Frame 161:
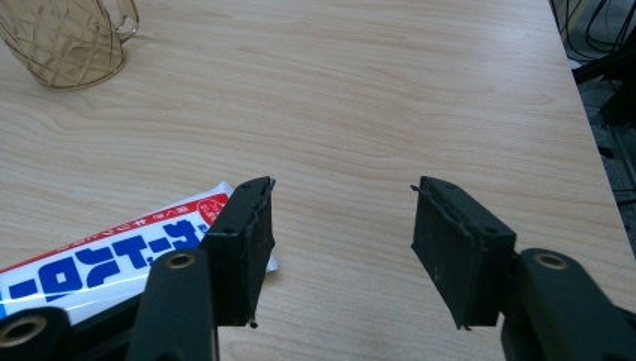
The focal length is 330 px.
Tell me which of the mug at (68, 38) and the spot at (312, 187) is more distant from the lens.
the mug at (68, 38)
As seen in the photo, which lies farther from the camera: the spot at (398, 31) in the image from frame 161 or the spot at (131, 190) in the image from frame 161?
the spot at (398, 31) in the image from frame 161
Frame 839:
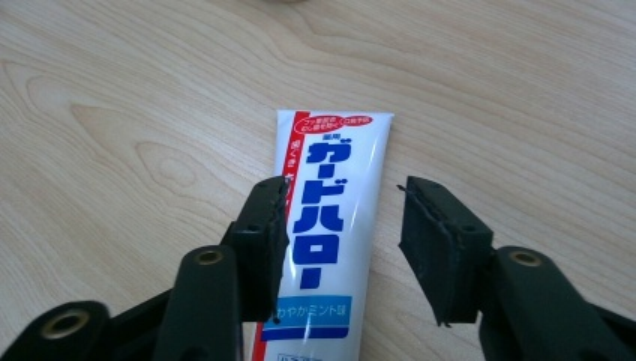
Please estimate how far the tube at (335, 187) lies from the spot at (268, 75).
roughly 94 mm
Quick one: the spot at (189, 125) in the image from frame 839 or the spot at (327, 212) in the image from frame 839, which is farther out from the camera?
the spot at (189, 125) in the image from frame 839
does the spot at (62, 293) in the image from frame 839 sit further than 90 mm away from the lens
yep
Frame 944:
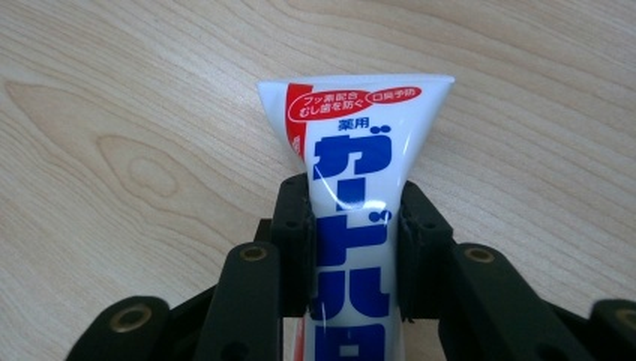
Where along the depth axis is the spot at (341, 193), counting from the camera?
roughly 86 mm
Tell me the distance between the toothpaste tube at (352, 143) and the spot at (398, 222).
roughly 24 mm
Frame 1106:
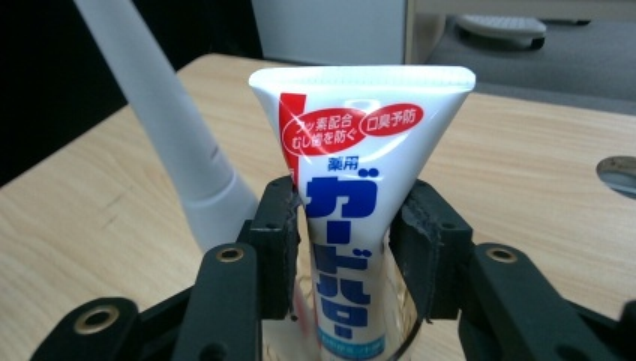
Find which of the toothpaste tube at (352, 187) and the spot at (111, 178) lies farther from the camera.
the spot at (111, 178)
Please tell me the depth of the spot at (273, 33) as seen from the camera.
roughly 1542 mm
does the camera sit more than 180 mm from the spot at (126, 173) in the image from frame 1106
yep
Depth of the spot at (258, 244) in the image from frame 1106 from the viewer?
roughly 73 mm
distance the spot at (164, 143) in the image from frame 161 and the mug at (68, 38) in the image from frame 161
roughly 114 mm
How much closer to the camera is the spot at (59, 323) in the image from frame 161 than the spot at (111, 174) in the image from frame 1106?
288 mm
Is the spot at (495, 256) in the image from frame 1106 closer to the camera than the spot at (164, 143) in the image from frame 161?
yep
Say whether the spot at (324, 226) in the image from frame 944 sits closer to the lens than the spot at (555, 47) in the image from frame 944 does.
yep
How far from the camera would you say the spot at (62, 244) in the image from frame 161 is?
roughly 172 mm
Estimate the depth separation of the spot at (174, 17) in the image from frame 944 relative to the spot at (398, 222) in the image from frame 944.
roughly 62 mm
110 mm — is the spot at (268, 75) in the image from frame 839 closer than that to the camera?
nope
